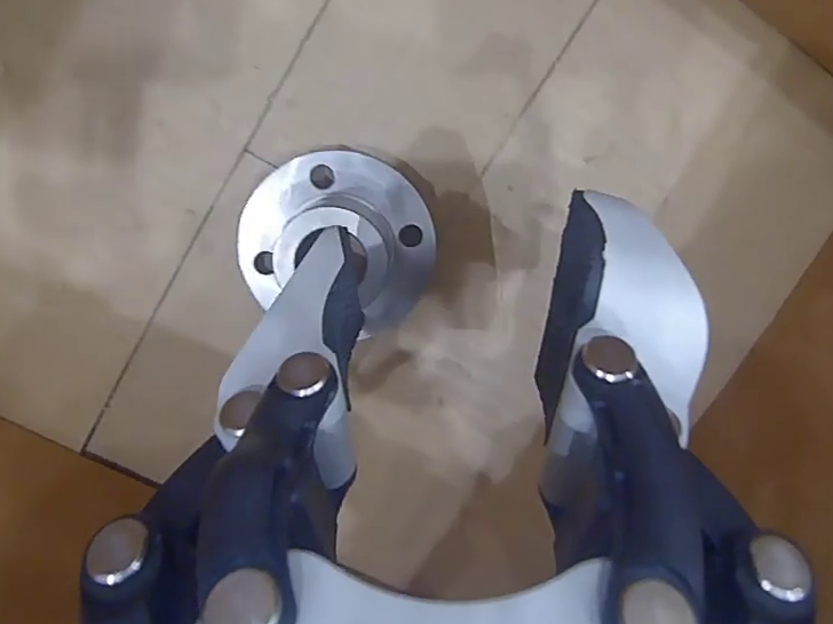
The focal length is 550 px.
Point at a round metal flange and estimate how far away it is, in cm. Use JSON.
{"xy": [332, 188], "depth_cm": 15.2}
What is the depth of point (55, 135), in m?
0.143
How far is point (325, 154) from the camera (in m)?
0.149
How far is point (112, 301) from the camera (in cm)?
15.5
